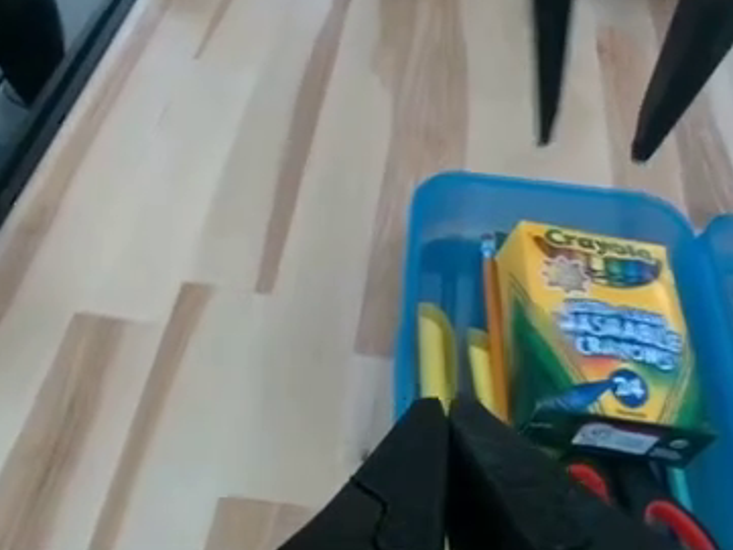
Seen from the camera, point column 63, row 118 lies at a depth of 0.388 m.
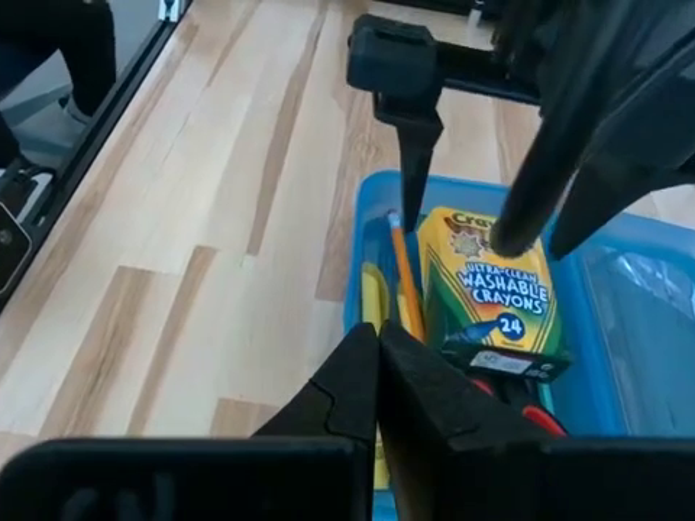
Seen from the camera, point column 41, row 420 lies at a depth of 0.242 m.
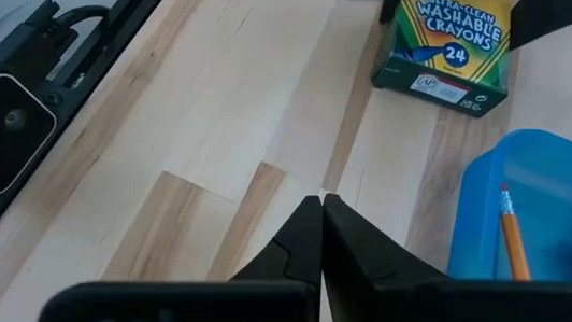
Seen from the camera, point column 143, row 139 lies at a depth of 0.180 m.
